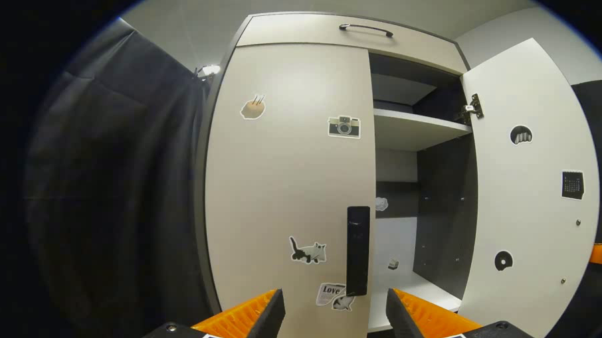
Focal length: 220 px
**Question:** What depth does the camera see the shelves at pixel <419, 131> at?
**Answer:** 410 millimetres.

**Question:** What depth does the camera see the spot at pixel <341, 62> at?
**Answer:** 328 millimetres.

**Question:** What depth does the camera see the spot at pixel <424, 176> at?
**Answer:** 551 millimetres.

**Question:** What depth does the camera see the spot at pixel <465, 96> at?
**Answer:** 352 millimetres.

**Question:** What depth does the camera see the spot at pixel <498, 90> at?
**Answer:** 243 millimetres.

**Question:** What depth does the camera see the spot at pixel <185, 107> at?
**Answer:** 938 millimetres.

